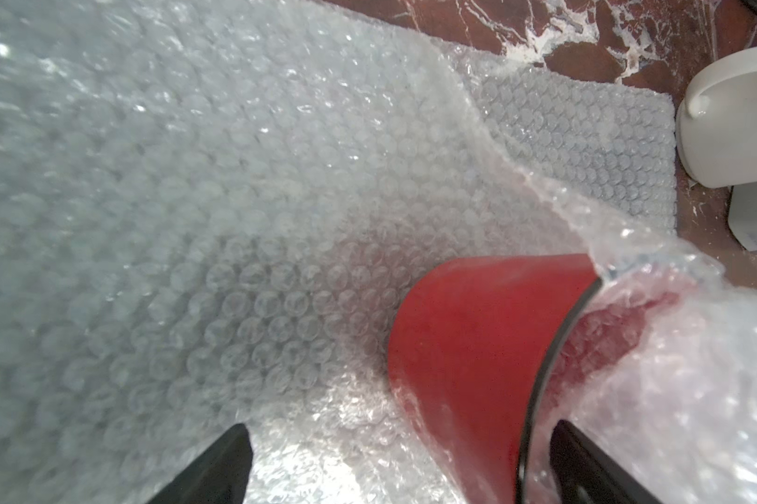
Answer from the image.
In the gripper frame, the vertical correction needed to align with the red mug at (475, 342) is 0.03 metres up.
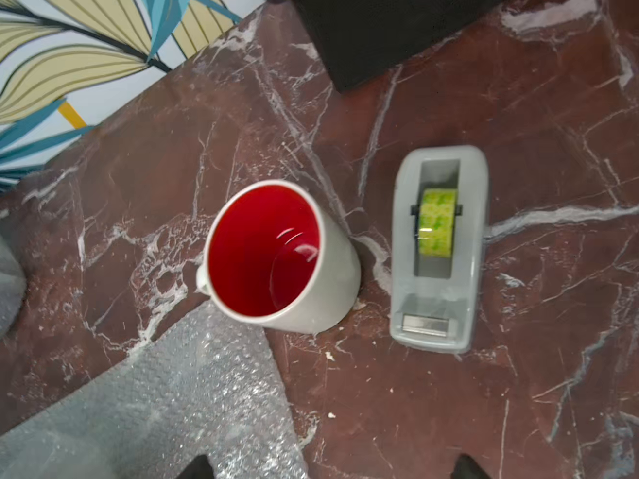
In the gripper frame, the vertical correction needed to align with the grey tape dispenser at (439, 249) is 0.02 metres up.
